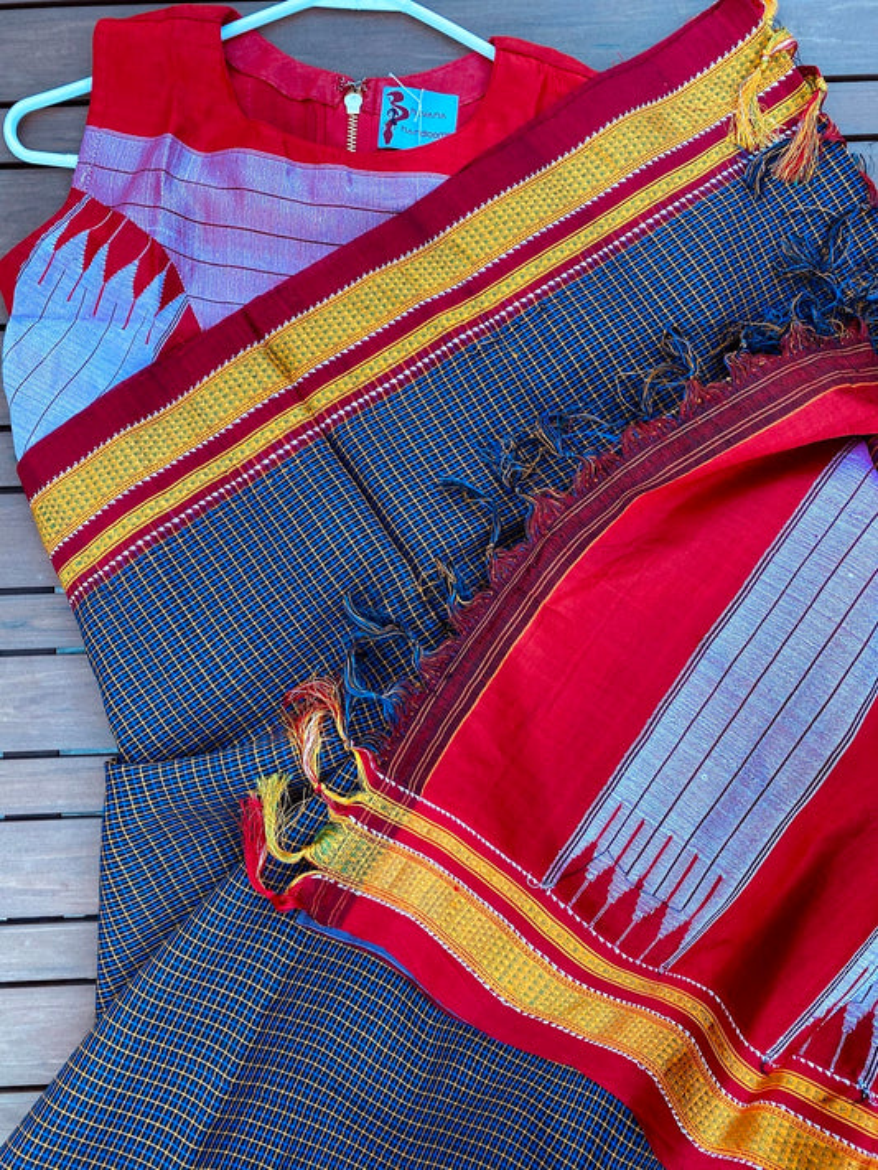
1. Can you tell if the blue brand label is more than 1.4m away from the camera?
no
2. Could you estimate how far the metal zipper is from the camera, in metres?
1.028m
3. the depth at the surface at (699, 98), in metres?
0.988m
